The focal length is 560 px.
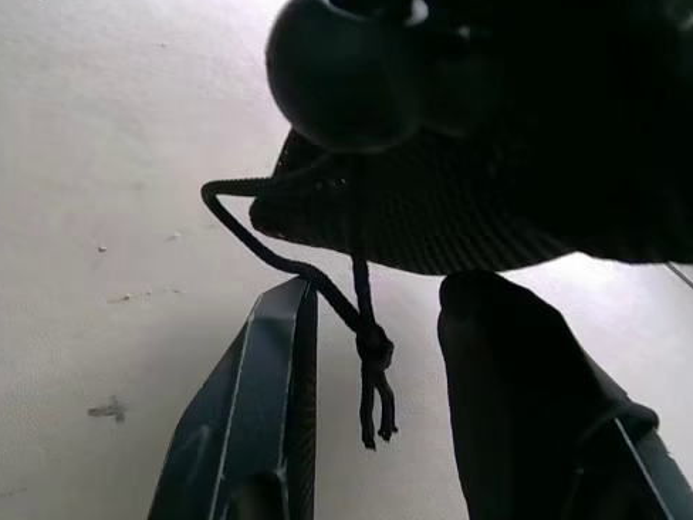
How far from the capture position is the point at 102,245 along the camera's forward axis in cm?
14.7

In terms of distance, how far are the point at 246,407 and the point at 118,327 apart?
8.2 cm

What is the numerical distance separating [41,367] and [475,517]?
0.095 meters

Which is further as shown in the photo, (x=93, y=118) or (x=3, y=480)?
(x=93, y=118)

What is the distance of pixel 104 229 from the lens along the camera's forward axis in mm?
151

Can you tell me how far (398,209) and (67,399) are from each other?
0.081m

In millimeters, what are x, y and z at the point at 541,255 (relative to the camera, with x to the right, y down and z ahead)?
(30, -1, 87)

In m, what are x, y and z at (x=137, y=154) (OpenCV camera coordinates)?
(-0.066, -0.033, 0.173)

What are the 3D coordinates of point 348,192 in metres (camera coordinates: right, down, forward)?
(0.000, -0.011, 0.092)

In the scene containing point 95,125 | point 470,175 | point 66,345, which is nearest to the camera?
point 470,175

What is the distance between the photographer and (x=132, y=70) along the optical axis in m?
0.200

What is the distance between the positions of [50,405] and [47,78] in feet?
0.399

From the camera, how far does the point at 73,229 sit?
0.486 feet

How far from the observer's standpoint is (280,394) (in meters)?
0.064

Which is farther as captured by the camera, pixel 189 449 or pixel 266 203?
pixel 266 203

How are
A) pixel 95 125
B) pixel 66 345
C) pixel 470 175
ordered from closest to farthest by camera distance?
pixel 470 175, pixel 66 345, pixel 95 125

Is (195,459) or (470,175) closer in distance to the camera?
(195,459)

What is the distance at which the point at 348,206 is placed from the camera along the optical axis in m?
0.093

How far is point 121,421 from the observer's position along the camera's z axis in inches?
4.54

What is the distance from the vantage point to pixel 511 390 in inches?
2.70

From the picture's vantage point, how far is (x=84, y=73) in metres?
0.192

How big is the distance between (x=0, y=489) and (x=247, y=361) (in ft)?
0.224

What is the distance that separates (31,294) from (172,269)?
0.034 meters
